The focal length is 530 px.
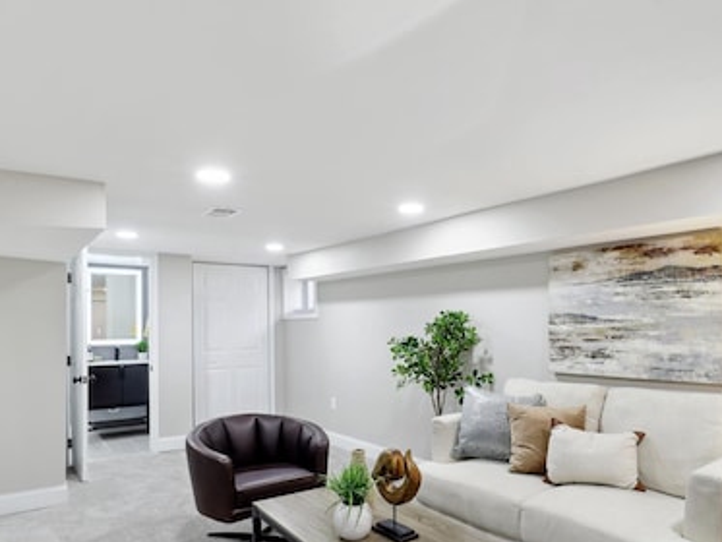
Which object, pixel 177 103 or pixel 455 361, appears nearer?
pixel 177 103

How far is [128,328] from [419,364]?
17.2 feet

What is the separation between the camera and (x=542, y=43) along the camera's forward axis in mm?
1644

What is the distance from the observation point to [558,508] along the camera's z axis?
249 centimetres

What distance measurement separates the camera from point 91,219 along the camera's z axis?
3.13m

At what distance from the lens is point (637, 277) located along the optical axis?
3242 millimetres

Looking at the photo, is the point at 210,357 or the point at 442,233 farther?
the point at 210,357

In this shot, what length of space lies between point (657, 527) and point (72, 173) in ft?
11.2

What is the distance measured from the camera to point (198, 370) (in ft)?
20.9

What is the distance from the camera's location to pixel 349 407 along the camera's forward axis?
5.79m

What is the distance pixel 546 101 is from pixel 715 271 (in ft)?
5.40

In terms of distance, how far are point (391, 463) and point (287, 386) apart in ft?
15.7

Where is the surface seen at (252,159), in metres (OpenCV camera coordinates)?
(-0.54, -0.55, 2.79)

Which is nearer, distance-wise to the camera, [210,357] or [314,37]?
[314,37]

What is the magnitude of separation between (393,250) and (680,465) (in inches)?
108

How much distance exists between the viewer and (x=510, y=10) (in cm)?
149

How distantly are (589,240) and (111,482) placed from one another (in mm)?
4420

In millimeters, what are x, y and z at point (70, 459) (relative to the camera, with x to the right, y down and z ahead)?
(-2958, 1952, 5471)

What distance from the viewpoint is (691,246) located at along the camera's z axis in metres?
2.99

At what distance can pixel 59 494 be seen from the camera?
4118 mm

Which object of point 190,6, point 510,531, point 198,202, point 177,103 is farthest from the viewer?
point 198,202

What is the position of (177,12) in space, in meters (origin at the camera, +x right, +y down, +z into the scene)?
(-0.48, -0.68, 1.53)

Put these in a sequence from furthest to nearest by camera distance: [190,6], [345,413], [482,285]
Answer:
[345,413] → [482,285] → [190,6]
